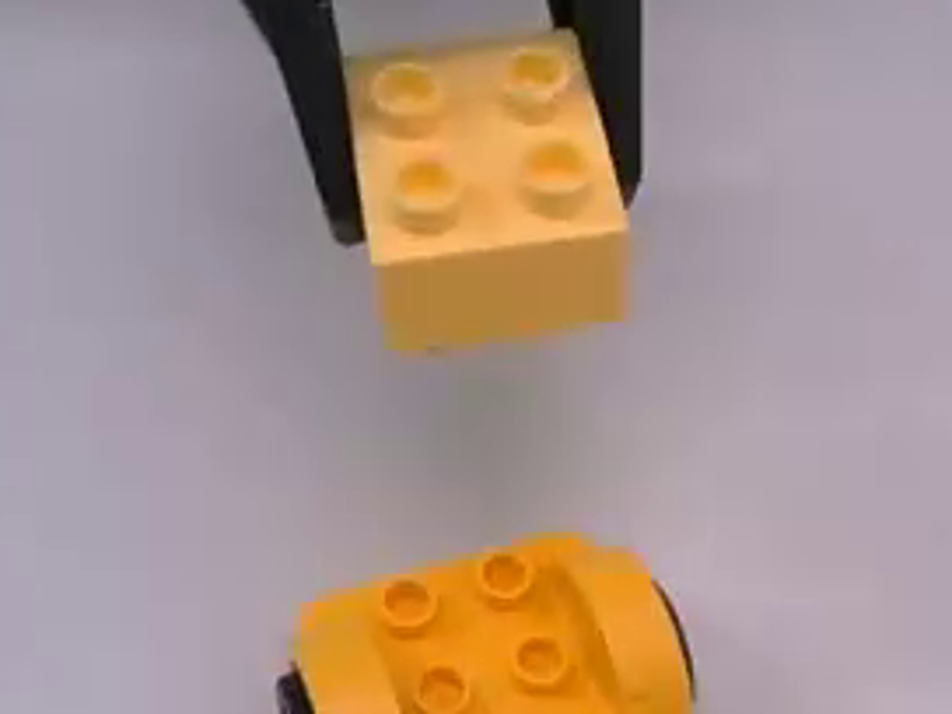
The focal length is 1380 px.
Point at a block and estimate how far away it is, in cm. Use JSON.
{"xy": [491, 197], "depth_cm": 17.3}
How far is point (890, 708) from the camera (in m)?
0.24
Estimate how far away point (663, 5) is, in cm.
34.1
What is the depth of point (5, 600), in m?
0.23
